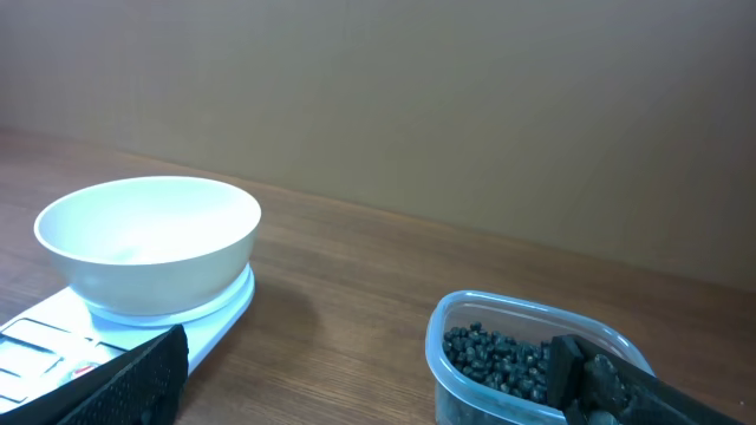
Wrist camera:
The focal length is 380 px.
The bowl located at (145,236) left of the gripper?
Yep
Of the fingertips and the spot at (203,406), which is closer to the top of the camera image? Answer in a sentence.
The fingertips are nearer the top of the camera image than the spot at (203,406).
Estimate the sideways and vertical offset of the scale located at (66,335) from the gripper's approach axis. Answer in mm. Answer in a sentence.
To line the gripper up with the scale located at (66,335) in its own frame, it should move 240 mm to the left and 139 mm down.
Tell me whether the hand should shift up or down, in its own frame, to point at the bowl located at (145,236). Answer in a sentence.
To aim directly at the bowl located at (145,236), the end effector must shift, in its own frame, down.
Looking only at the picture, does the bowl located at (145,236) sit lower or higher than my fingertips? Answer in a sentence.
In the picture, the bowl located at (145,236) appears higher than the fingertips.
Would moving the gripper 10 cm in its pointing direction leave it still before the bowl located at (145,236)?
Yep
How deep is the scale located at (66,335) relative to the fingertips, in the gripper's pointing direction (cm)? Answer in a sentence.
Along the tool axis, the scale located at (66,335) sits beyond the tool tip by 15.5 cm.
